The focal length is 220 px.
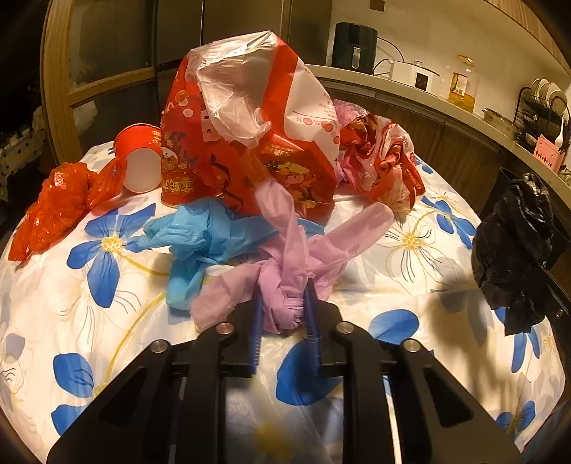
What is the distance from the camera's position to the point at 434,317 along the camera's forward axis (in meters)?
0.123

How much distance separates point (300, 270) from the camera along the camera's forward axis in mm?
111

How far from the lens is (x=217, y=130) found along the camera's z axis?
9.7cm

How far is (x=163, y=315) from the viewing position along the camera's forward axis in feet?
0.347

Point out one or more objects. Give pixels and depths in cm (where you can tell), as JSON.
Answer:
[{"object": "flowered tablecloth", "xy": [107, 321], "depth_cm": 9.3}, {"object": "tall red-and-white bag", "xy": [250, 118], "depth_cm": 10.7}, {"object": "orange-red bag", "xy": [57, 203]}, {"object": "red cup", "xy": [141, 157], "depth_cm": 17.2}, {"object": "blue bag", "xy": [200, 239], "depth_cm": 11.2}, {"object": "knotted lilac plastic bag", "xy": [286, 264], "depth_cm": 11.2}]

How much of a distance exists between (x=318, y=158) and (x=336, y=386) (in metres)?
0.139

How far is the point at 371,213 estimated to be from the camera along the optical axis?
11.4 centimetres

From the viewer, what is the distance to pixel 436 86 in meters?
0.684

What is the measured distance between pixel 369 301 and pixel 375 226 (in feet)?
0.170

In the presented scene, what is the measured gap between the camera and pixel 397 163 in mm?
167

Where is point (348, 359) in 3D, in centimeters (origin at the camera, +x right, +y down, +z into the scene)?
(2.2, 4.2, 6.3)

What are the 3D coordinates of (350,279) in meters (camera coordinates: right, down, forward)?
(0.045, 0.031, 0.144)

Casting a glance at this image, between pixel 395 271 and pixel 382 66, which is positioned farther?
pixel 382 66

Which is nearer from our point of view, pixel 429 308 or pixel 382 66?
pixel 429 308

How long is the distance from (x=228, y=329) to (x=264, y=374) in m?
0.039

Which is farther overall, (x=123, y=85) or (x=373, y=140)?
(x=123, y=85)

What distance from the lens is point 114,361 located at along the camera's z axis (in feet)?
0.253

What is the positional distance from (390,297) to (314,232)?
2.76 inches
